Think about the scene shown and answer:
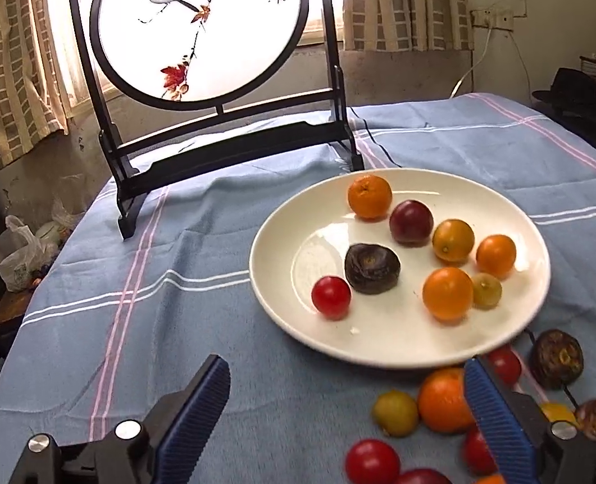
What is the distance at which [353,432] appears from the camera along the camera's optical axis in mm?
186

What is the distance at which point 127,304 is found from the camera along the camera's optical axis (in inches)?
12.71

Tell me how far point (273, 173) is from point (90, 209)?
13.21 inches

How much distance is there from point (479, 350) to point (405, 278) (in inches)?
4.27

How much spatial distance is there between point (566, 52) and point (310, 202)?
4.879 ft

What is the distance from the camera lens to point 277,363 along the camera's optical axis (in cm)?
23.6

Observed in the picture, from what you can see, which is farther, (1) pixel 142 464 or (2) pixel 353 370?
(2) pixel 353 370

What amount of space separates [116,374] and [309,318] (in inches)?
6.91

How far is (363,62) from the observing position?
42.05 inches

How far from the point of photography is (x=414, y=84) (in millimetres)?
1109

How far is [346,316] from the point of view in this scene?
255 mm

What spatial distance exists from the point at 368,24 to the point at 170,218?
2.779 feet

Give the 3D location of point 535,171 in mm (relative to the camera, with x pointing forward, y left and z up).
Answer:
(404, -334, 110)

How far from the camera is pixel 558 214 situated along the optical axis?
0.321 m

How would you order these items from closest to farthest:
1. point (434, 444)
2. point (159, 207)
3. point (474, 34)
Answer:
point (434, 444) < point (159, 207) < point (474, 34)

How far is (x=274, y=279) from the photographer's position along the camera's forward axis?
0.937ft

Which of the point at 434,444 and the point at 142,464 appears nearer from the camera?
the point at 142,464

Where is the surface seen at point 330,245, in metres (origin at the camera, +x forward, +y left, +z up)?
(0.331, -0.031, -0.003)

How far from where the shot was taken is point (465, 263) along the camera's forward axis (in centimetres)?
27.6

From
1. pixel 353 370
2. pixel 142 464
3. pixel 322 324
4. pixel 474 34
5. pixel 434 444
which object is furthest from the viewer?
pixel 474 34

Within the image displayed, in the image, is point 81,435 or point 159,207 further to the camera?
point 159,207

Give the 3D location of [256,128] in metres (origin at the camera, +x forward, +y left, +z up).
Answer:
(0.666, 0.087, 0.226)

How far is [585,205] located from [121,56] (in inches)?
24.91
